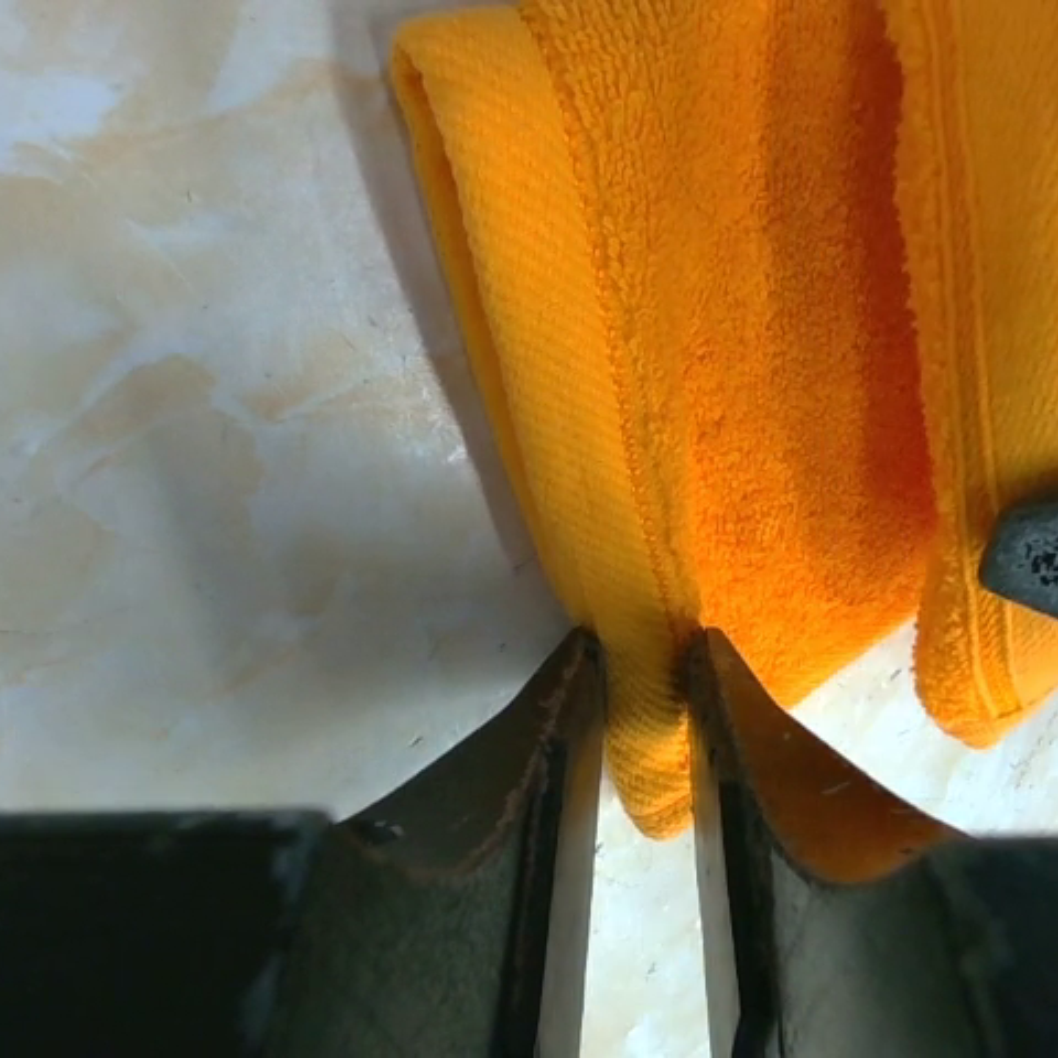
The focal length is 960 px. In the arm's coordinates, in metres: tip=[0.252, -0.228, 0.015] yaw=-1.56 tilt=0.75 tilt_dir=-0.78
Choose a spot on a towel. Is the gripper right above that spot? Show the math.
Towel: at (979, 241)
Going straight down, the gripper lands at: (642, 652)
Offset right in the picture: about 0.018 m
Offset up in the picture: about 0.064 m
Picture right, in the arm's axes = (cos(yaw), sin(yaw)) = (cos(-1.56), sin(-1.56)) = (0.011, -1.000)
Picture up, in the arm's axes = (-sin(yaw), cos(yaw)) = (1.000, 0.011)
Move = offset right * picture right + offset up * picture up = 0.018 * (0.011, -1.000) + 0.064 * (1.000, 0.011) = (0.064, -0.017) m
Target = tip + move = (0.252, -0.228) + (0.064, -0.017) = (0.316, -0.245) m
Length of the move = sqrt(0.064^2 + (-0.017)^2) = 0.066 m
Lined up (within 0.02 m)? 0.066 >= 0.02, so no
